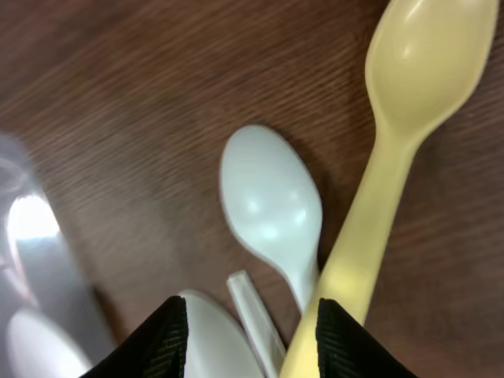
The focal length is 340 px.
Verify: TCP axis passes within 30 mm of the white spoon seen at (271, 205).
yes

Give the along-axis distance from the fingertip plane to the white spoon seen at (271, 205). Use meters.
0.034 m.

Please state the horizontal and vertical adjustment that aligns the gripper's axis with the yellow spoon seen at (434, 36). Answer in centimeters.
You'd move 5.8 cm to the right and 7.0 cm up.

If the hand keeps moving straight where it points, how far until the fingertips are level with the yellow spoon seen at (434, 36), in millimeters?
Estimated 46 mm.

